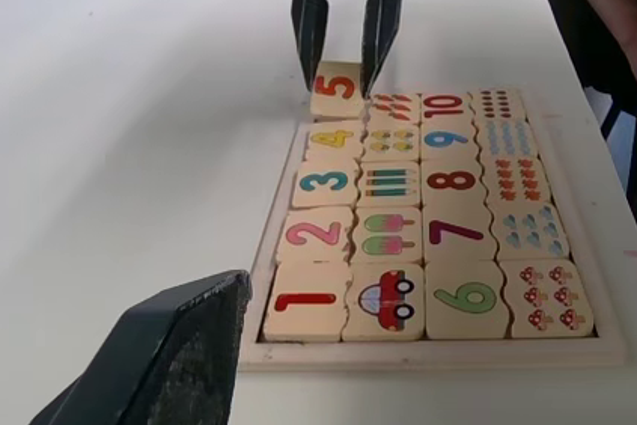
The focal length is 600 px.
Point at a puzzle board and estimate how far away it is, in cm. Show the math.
Position in the image: (426, 244)
Opposite edges: (270, 216), (577, 216)
Apparent size = 577 - 270 = 307 px
True size ~ 13.4 cm
Distance = focal length * true size / apparent size = 600 * 13.4 / 307 = 26.2 cm
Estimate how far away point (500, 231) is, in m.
0.245
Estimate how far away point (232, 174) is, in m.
0.296
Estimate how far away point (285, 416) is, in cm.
18.4
